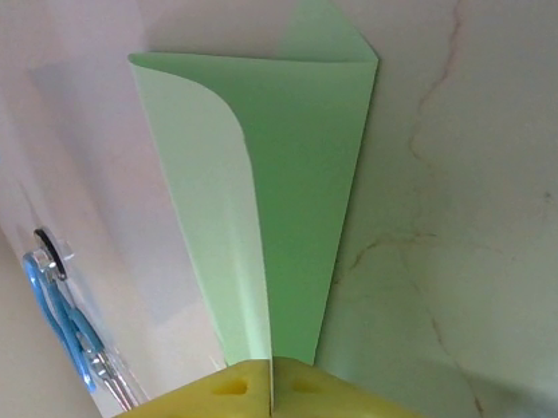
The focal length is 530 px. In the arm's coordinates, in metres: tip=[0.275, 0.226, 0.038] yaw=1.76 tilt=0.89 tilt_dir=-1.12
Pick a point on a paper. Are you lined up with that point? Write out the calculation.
Paper: at (293, 185)
Spot straight below the gripper: (374, 309)
Gap right in the picture: about -0.015 m
Gap up in the picture: about 0.027 m
Picture right, in the arm's axes = (cos(yaw), sin(yaw)) = (cos(1.76), sin(1.76)) = (-0.188, 0.982)
Picture up, in the arm's axes = (-sin(yaw), cos(yaw)) = (-0.982, -0.188)
Move = gap right * picture right + gap up * picture up = -0.015 * (-0.188, 0.982) + 0.027 * (-0.982, -0.188) = (-0.024, -0.020) m
Target = tip + move = (0.275, 0.226) + (-0.024, -0.020) = (0.251, 0.206) m
Distance to move = sqrt((-0.024)^2 + (-0.020)^2) = 0.031 m
Lined up (within 0.02 m)? 0.031 >= 0.02, so no
